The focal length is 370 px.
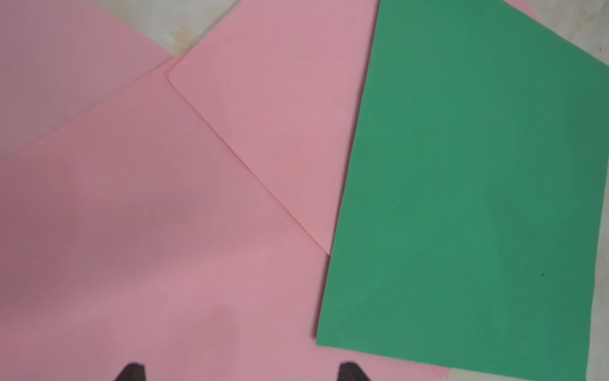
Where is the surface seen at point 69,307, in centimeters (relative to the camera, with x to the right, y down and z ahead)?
(-8.3, 3.9, 11.9)

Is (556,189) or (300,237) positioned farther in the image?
(556,189)

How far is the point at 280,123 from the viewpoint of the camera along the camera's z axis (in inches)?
6.29

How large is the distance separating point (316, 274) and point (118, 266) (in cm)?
8.4

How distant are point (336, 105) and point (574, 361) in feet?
0.679

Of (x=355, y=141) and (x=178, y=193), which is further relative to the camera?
(x=355, y=141)

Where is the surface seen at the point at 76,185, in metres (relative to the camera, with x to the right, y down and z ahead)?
(-0.082, -0.002, 0.120)

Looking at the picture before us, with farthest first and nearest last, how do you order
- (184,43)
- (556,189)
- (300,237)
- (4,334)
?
(556,189)
(300,237)
(184,43)
(4,334)

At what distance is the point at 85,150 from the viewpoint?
0.122 metres

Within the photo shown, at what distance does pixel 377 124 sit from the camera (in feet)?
0.600

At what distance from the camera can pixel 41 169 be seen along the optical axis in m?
0.115

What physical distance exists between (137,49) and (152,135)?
32 millimetres

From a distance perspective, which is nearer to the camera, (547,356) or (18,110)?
(18,110)

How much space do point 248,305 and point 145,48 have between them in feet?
0.345

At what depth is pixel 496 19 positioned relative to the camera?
22.5 cm

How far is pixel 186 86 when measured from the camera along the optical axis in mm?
140

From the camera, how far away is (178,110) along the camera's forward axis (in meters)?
0.138

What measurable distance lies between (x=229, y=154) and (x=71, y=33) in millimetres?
72

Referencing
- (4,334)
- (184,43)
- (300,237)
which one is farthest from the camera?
(300,237)

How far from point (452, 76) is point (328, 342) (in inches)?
5.59

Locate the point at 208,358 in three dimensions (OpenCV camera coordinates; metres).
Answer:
(-0.039, 0.062, 0.143)

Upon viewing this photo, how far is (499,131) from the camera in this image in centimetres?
22.3

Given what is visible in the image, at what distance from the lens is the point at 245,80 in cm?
15.2
